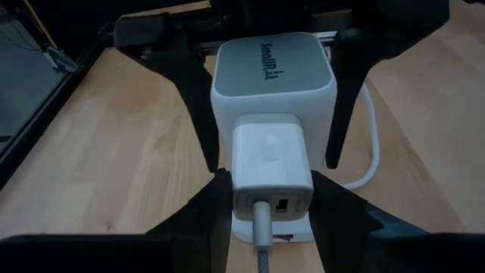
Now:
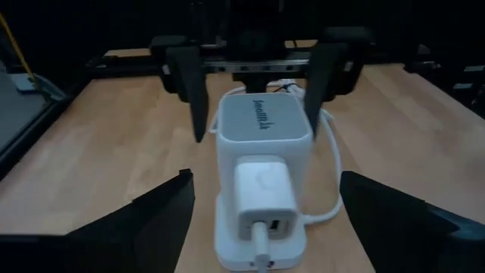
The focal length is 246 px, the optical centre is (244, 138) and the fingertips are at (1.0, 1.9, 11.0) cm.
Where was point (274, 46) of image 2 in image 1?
out of view
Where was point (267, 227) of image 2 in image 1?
[271, 207]
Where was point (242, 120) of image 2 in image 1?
[243, 70]
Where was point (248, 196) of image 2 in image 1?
[245, 169]
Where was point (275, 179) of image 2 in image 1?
[283, 145]
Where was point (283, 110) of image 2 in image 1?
[298, 54]
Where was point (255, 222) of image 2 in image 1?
[257, 201]
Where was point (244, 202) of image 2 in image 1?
[240, 177]
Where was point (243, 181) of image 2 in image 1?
[241, 148]
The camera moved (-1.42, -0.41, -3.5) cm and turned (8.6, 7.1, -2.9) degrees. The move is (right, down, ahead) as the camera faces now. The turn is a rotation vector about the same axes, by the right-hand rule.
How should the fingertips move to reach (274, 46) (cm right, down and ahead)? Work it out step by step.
Match in image 1: out of view, so can't triangulate
Depth ≈ 21.6 cm
Right of the camera = (x - centre x) · depth / focal length = (274 - 244) · 21.6 / 246 = 2.6 cm
Down from the camera = (y - centre y) · depth / focal length = (46 - 138) · 21.6 / 246 = -8.1 cm
Offset = (right, down, depth) - fingertips = (2.6, -8.1, 21.6) - (1.0, 1.9, 11.0) = (1.6, -10.0, 10.6) cm
Is that point where the fingertips would close? no
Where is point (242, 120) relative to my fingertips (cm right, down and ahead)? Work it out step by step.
Match in image 1: (243, 70)
Lens distortion: small
Corrected for the turn = (243, 70) rotated by (-8.6, -7.1, 2.9) degrees = (215, 107)
Parallax in x = 215 - 242 = -27 px
Pixels from centre = 215 - 244 = -29 px
Depth = (focal length · move right - pixels from centre · move ahead) / parallax = (246 · (-1.42) - (-29) · (-3.5)) / (-27) = (-349.32 - 101.5) / (-27) = -450.82 / (-27) = 16.7 cm
Right of the camera = (x - centre x) · depth / focal length = (242 - 244) · 16.7 / 246 = -0.1 cm
Down from the camera = (y - centre y) · depth / focal length = (120 - 138) · 16.7 / 246 = -1.2 cm
Offset = (right, down, depth) - fingertips = (-0.1, -1.2, 16.7) - (1.0, 1.9, 11.0) = (-1.1, -3.1, 5.7) cm
Is that point where the fingertips would close? no
